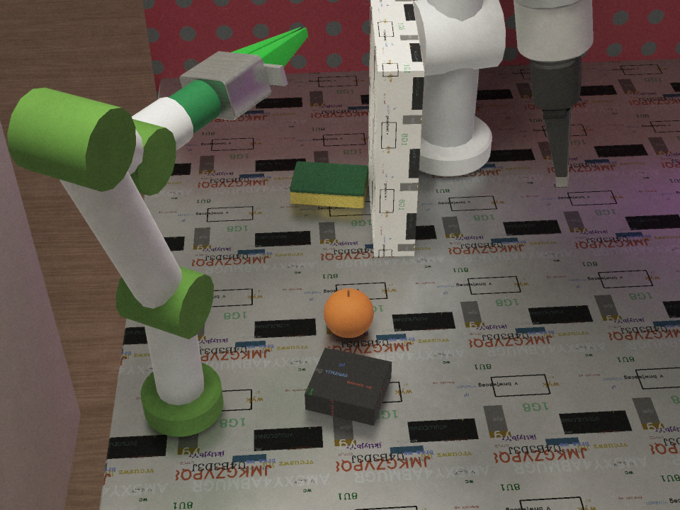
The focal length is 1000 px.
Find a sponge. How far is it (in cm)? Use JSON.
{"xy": [329, 185], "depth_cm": 140.1}
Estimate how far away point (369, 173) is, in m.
1.418
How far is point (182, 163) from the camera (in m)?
1.489
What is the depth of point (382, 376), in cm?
112.8
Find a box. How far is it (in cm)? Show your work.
Location: (348, 386)
Endpoints: (311, 377), (384, 394)
Apparent size = √((384 − 311)² + (394 − 377)²) = 75 px
True size ≈ 8.5 cm
Distance from the camera = focal length × true size ÷ apparent size = 1000 × 8.5 ÷ 75 = 113.3 cm
